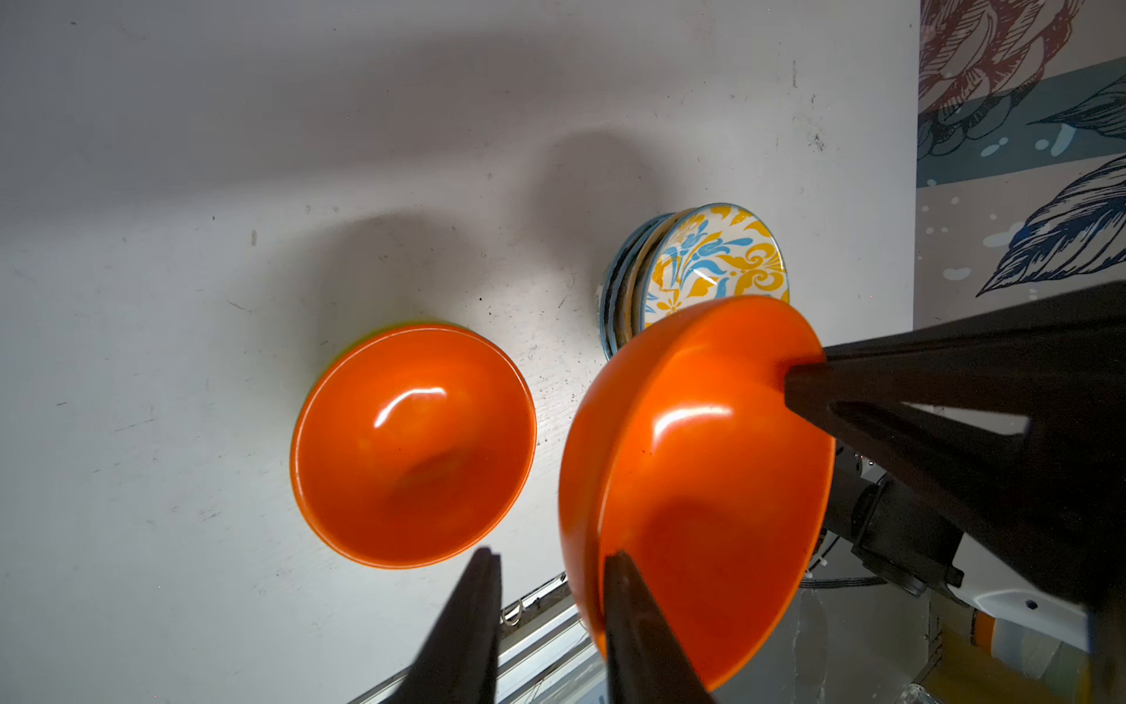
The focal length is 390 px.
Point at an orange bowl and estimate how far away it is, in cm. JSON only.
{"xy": [412, 450], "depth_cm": 23.6}
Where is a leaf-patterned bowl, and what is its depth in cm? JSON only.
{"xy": [717, 257], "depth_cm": 25.7}
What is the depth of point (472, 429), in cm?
24.0
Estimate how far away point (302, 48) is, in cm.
20.9
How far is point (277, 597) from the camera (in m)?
0.239
